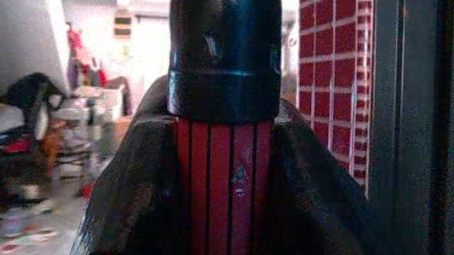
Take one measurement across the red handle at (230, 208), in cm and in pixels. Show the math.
True size ≈ 1.5 cm
Edges: (186, 208), (263, 208)
Apparent size = 263 - 186 = 77 px
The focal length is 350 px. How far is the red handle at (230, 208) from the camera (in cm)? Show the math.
Depth = focal length * true size / apparent size = 350 * 1.5 / 77 = 6.8 cm
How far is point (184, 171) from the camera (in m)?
0.07
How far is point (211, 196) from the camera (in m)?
0.07
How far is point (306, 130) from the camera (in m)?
0.07
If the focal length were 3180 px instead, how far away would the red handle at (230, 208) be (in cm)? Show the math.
Depth = focal length * true size / apparent size = 3180 * 1.5 / 77 = 61.9 cm
